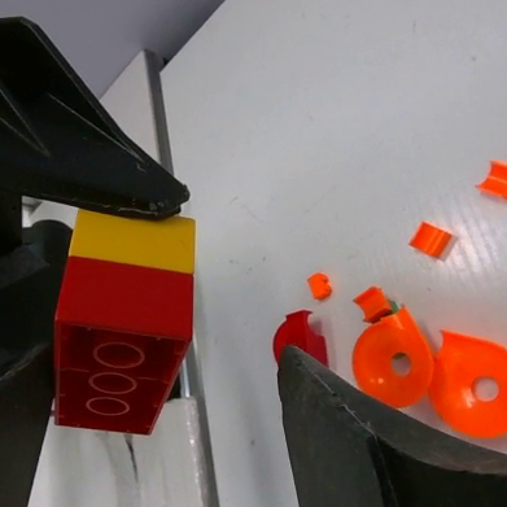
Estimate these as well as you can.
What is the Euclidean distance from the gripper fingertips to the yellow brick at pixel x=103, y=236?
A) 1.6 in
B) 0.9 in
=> A) 1.6 in
